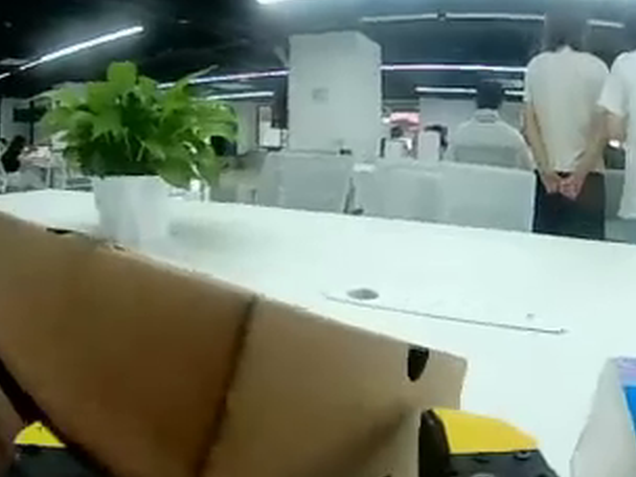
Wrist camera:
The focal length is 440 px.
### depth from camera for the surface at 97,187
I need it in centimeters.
Depth: 70.9cm.

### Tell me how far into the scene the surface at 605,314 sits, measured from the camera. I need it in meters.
0.468m.

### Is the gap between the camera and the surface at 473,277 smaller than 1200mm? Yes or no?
yes

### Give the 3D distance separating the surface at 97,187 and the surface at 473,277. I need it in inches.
Best guess: 25.5in.

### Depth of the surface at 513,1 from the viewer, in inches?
Depth: 151.1in.

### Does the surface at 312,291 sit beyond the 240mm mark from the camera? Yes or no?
yes

